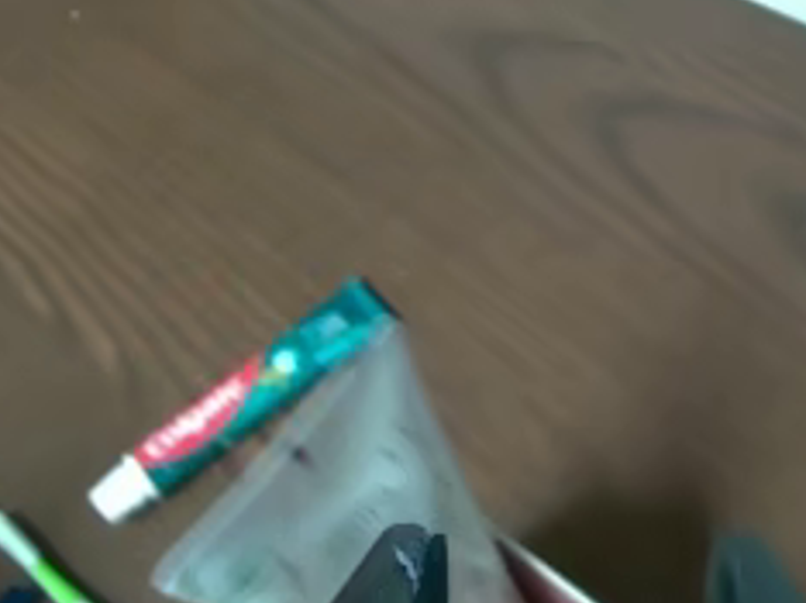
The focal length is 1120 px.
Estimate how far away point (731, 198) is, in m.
0.53
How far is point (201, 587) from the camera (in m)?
0.24
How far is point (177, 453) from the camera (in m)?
0.47
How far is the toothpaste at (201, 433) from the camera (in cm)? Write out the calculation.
Real size ≈ 14.7 cm
Edges: (101, 512), (379, 296)
Size in pixels = √((379 - 101)² + (512 - 296)²) = 352 px
Distance = focal length × real size / size in pixels = 1120 × 14.7 / 352 = 46.8 cm
